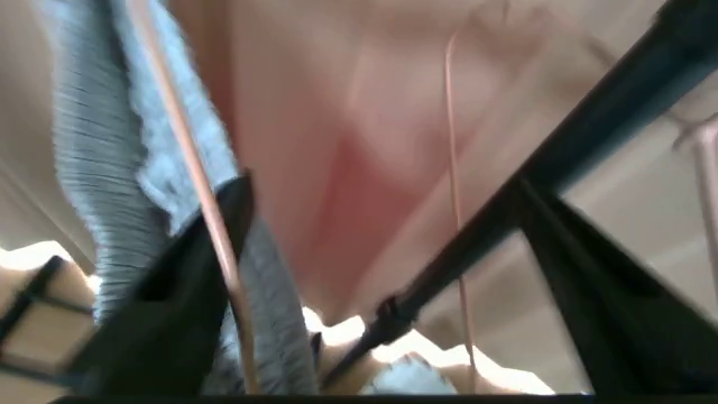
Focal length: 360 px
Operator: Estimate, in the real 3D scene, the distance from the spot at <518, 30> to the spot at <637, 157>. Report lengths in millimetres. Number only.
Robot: 298
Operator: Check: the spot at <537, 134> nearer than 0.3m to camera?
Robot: No
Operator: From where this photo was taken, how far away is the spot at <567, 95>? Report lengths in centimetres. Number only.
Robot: 41.7
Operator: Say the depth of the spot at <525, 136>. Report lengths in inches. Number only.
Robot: 18.4
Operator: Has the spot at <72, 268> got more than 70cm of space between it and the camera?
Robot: Yes
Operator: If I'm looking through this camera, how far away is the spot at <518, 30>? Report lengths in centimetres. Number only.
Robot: 35.7
